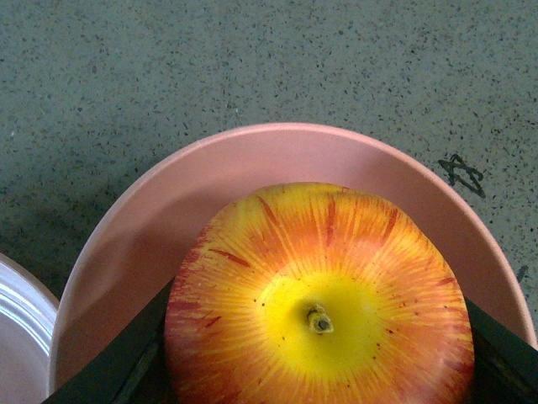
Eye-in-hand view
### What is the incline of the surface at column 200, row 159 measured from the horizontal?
65°

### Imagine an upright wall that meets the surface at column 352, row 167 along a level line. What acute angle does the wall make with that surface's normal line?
66°

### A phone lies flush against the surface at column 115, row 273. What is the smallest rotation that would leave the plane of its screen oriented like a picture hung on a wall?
23°

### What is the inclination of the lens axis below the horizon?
67°

